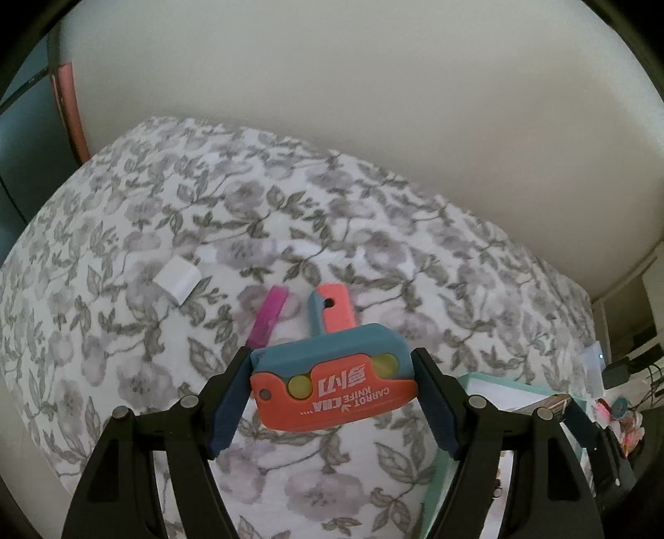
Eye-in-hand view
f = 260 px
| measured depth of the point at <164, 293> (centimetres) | 24.5 |
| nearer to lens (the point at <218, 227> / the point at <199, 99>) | point at <218, 227> |
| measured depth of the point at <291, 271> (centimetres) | 28.7 |
